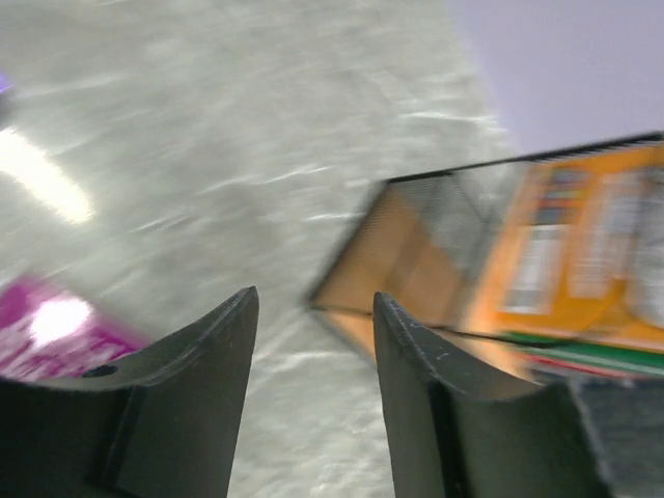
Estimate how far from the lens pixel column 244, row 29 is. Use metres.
About 0.320 meters.
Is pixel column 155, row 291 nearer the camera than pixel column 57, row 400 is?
No.
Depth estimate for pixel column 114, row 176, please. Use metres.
About 0.269 meters.
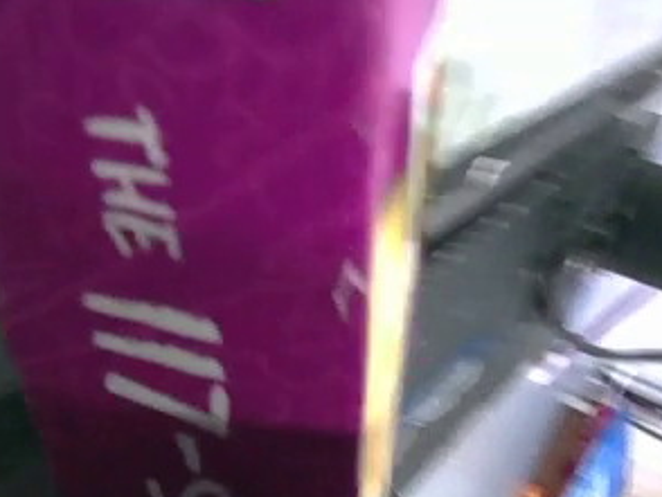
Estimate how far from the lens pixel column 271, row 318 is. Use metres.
About 0.055 meters.
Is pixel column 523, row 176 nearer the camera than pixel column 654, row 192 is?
Yes.
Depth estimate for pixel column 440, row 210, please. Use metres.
About 0.296 meters.
